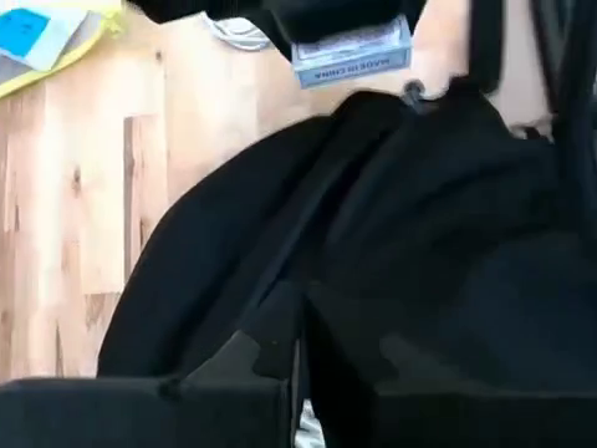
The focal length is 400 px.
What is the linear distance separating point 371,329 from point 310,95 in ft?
1.001

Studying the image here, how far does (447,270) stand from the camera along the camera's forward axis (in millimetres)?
226

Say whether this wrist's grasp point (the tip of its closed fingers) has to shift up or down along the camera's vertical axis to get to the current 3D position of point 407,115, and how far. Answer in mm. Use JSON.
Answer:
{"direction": "up", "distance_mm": 88}

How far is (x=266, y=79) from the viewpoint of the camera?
0.361 metres

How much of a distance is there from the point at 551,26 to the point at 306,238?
0.253 meters

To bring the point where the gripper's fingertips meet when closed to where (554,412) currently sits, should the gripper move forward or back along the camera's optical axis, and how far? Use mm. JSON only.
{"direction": "back", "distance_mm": 73}

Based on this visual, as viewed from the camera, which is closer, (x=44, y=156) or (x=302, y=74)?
(x=302, y=74)

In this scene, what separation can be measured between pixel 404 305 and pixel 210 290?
133mm

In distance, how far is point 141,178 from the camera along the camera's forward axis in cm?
36.2

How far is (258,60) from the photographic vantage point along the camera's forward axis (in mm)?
365

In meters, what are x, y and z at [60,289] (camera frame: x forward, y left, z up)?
(0.356, 0.221, -0.061)

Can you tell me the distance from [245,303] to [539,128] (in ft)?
0.829

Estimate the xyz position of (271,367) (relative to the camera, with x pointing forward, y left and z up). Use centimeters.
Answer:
(6.1, 0.4, -2.2)

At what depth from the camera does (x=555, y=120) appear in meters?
0.310

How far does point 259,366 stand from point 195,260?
24.5cm

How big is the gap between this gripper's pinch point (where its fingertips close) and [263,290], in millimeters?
163

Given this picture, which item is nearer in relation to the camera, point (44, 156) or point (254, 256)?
point (254, 256)

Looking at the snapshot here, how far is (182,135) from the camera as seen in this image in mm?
363

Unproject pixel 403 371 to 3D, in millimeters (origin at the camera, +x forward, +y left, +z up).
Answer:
(62, -16, -22)

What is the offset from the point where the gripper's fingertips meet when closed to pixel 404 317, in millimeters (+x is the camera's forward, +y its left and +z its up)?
(117, -57, -32)

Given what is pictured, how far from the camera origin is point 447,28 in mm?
346

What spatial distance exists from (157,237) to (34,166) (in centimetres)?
18.1

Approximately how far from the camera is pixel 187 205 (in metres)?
0.308

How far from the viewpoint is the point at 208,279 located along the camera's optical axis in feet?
0.950
